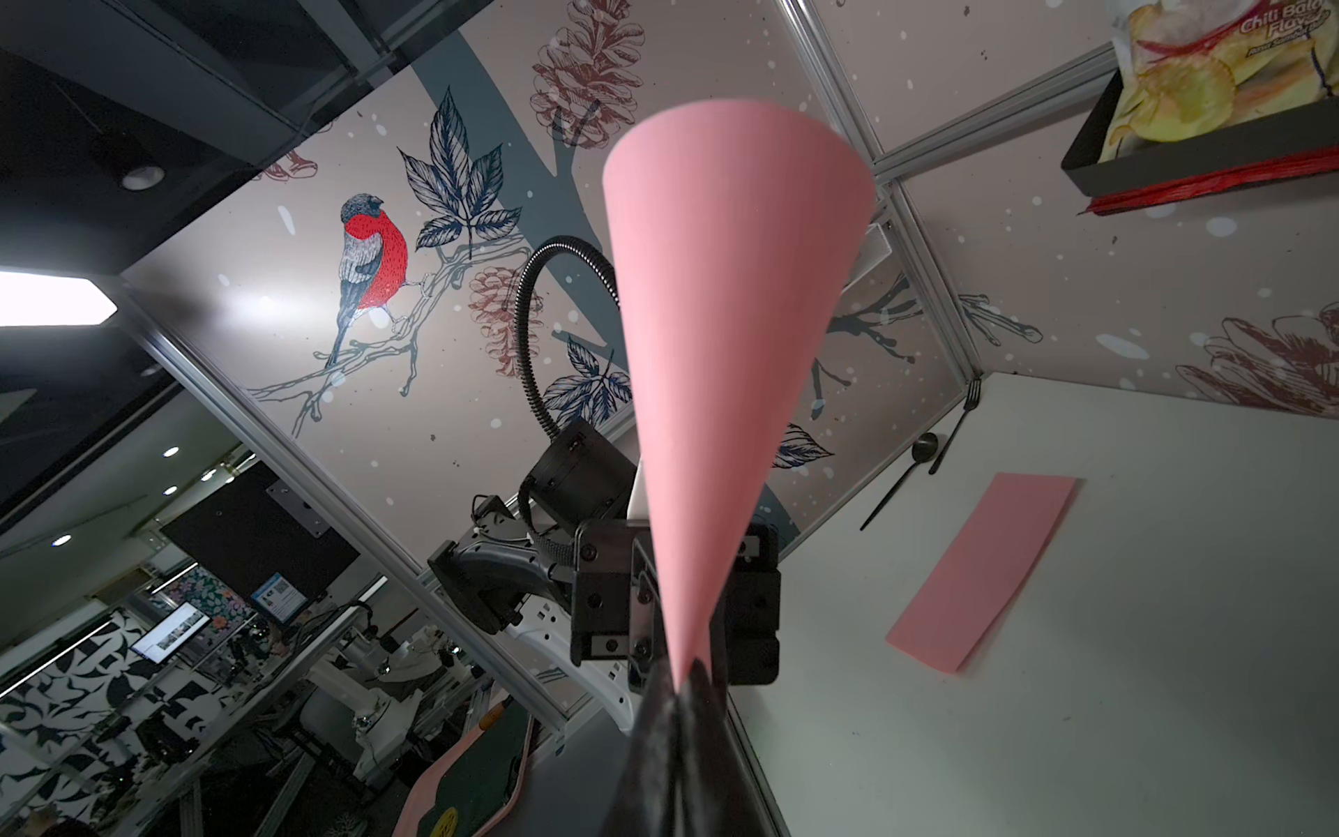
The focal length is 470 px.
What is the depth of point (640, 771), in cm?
7.1
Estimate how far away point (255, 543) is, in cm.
77.0
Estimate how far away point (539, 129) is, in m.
0.718
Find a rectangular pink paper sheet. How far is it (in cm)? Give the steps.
Position in the image: (983, 568)
Opposite edges: (919, 660), (1045, 475)
Span in pixels = sqrt((1045 - 919)^2 + (660 - 475)^2) = 224 px
Physical span ≈ 30.2 cm
Depth = focal length * physical span / span in pixels = 470 * 30.2 / 224 = 63.4 cm
